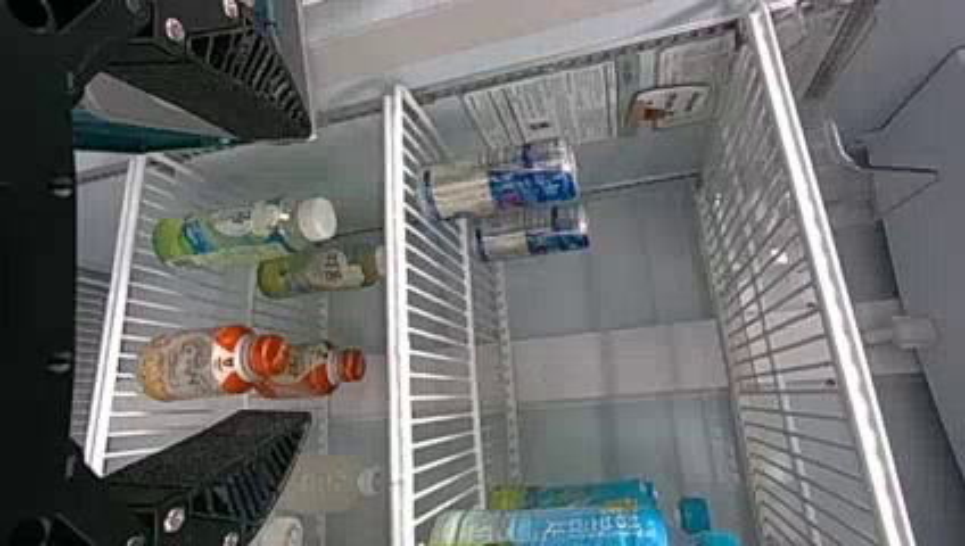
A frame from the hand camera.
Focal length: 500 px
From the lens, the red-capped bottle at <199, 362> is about 43.2 cm away.
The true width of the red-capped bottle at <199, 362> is 5.7 cm.
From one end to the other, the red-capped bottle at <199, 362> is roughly 13.4 cm.
